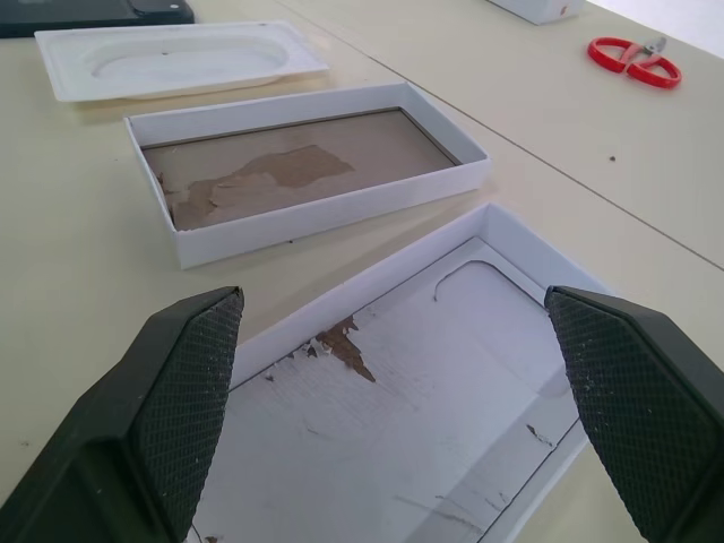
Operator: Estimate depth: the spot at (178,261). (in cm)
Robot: 21.5
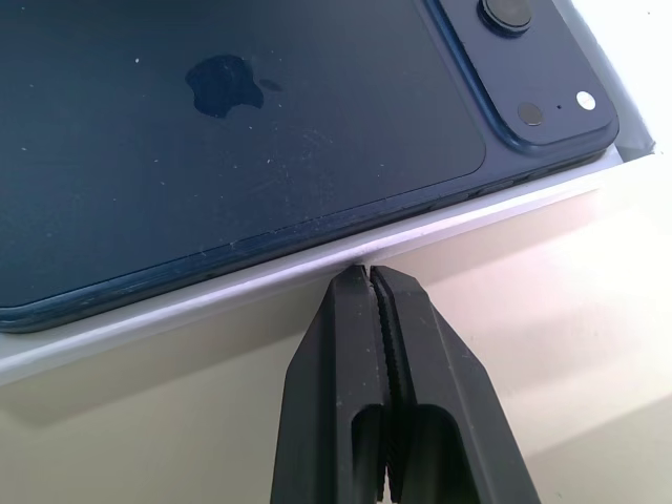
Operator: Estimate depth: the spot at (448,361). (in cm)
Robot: 6.4
